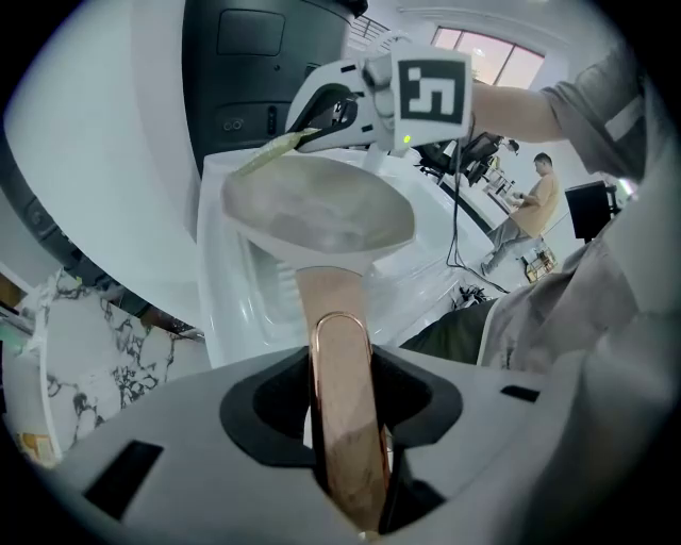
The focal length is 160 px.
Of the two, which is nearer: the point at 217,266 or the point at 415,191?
the point at 217,266

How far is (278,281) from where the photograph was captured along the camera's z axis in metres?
0.191

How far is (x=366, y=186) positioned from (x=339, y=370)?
1.082 feet

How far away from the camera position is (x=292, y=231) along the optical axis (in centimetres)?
28.5

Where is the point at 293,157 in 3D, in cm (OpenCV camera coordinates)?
(-9.8, -23.6, 28.9)

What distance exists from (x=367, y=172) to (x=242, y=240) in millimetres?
275

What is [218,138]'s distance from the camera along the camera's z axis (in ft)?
0.972

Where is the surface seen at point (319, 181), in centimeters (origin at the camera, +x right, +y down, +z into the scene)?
(-4.5, -19.6, 32.9)

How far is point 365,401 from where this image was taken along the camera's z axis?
7.2cm

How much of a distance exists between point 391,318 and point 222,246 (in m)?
0.236

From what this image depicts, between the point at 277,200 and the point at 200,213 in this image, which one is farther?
the point at 277,200

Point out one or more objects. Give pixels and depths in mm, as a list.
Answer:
- pan bowl (320, 214): 327 mm

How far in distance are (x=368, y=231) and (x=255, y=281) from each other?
0.219 metres

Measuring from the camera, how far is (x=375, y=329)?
0.610 feet

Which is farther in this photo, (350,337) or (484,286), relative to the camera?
(484,286)

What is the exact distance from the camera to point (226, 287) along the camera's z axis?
0.156m

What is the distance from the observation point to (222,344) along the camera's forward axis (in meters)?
0.126

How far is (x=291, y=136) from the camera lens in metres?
0.148
